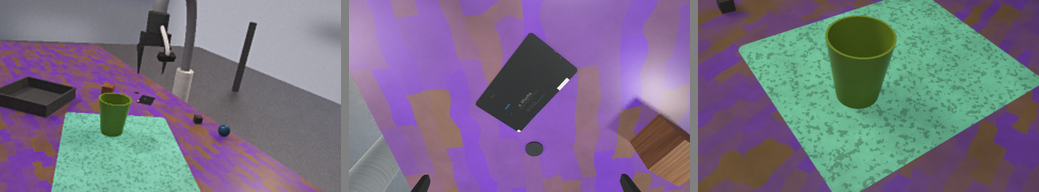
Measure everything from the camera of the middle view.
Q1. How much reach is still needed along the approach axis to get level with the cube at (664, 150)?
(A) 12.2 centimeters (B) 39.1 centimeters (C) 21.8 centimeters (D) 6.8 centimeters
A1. D

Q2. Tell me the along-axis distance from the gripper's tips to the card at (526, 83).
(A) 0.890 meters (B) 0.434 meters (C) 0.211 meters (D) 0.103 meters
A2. D

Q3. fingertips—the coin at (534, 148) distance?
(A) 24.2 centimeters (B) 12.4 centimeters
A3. B

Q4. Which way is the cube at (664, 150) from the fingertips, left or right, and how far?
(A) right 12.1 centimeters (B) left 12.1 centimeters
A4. A

